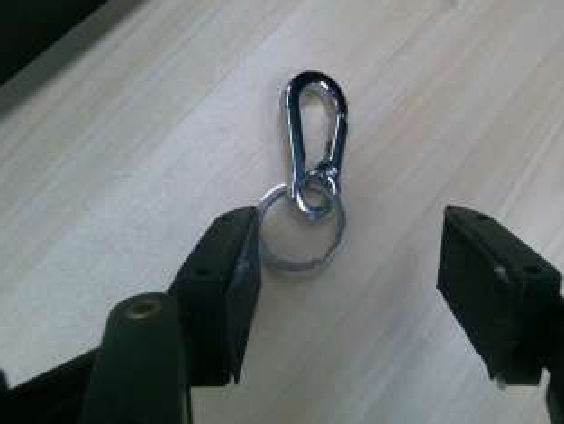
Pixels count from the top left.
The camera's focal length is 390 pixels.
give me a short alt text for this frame Metal hardware between gripper jaws on a wood-grain surface
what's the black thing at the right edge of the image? a gripper finger
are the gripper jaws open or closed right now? open
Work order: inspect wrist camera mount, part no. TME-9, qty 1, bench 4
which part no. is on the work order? TME-9
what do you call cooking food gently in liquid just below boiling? simmering
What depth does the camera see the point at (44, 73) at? 12.7 cm
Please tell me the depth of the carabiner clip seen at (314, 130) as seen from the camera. 13.5 cm
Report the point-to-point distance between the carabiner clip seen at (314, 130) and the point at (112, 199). 6.9 cm
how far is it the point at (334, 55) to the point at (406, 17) 3.3 cm
